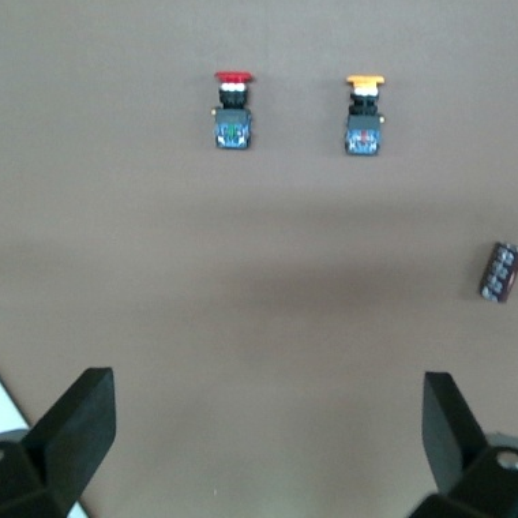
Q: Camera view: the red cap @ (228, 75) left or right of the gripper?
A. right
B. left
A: B
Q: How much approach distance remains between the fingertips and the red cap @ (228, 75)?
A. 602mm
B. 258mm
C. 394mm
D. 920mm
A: C
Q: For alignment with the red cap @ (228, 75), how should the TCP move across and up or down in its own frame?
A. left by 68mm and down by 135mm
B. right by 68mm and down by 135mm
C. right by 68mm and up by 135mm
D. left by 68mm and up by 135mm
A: D
